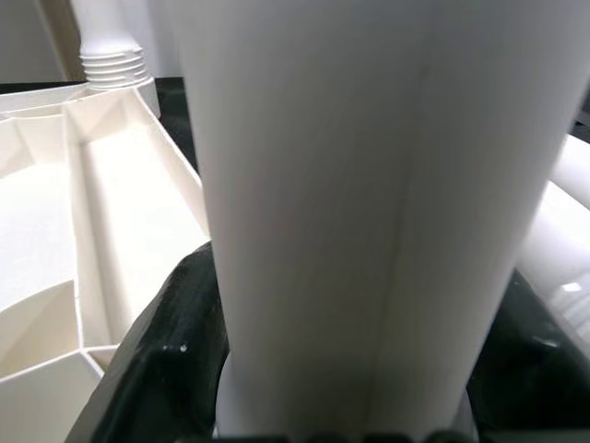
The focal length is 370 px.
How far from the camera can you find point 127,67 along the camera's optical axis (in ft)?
1.45

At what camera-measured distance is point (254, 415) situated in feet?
0.20

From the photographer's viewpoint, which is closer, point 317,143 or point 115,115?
point 317,143

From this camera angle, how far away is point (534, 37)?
0.04m

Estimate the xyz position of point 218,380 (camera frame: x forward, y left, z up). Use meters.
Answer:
(0.063, 0.013, -0.028)

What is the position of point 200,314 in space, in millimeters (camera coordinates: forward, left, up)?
(61, 16, -16)

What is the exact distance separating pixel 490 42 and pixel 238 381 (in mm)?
59

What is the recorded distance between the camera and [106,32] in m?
0.43

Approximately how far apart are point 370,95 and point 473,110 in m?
0.01

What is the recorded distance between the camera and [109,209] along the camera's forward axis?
25.2 centimetres

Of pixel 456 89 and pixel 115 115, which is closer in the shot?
pixel 456 89

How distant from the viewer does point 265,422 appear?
62 millimetres

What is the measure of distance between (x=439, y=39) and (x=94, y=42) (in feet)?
1.64

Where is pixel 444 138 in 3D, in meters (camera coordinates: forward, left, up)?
(0.045, -0.018, 0.009)

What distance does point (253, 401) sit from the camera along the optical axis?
0.06 m

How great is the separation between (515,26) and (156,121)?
0.32 meters

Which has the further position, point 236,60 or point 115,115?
point 115,115

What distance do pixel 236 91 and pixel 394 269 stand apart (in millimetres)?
32

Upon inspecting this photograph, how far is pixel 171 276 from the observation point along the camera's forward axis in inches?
2.82

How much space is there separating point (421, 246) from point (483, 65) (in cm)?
2.4

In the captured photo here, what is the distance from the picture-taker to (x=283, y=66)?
0.04 m
